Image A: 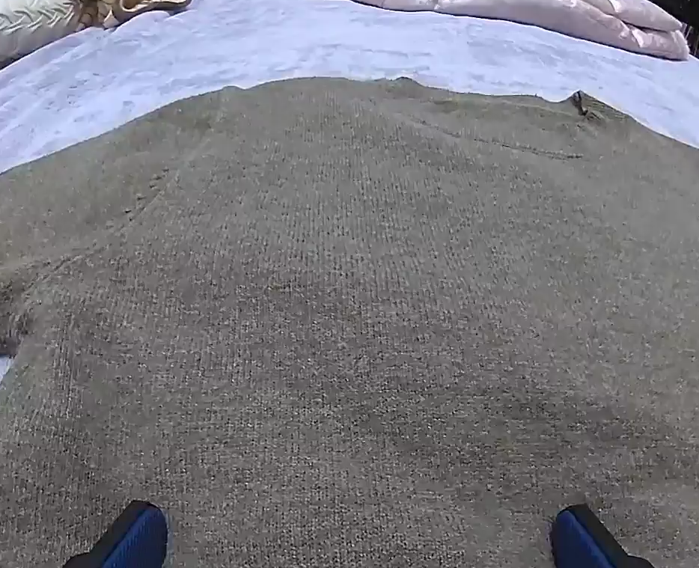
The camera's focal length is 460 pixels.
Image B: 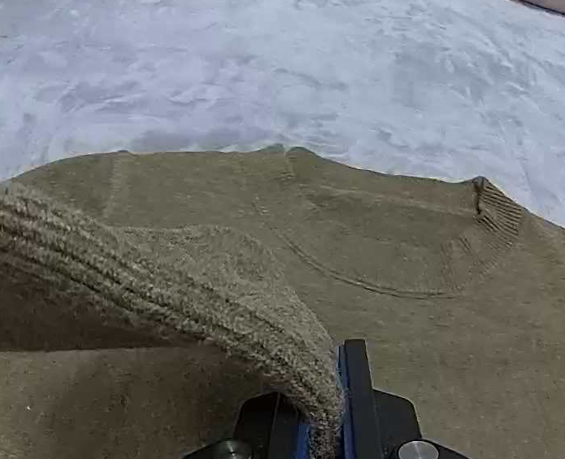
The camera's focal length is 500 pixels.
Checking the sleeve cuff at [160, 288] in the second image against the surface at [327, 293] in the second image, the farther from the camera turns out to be the surface at [327, 293] in the second image.
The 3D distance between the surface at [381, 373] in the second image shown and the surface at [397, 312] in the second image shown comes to 39 millimeters.
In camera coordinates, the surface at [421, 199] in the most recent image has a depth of 303 millimeters.
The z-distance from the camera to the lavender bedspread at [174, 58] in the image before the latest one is 322 millimeters.
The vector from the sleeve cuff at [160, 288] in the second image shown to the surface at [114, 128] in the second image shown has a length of 252 millimeters.
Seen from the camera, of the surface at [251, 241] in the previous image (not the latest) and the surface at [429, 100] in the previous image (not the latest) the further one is the surface at [429, 100] in the previous image (not the latest).
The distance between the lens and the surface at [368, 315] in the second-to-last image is 129 millimeters.
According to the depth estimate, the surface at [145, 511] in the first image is 90 millimeters from the camera.
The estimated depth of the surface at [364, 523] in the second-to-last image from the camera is 95 millimeters.
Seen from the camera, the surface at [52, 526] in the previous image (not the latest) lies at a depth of 86 millimeters.
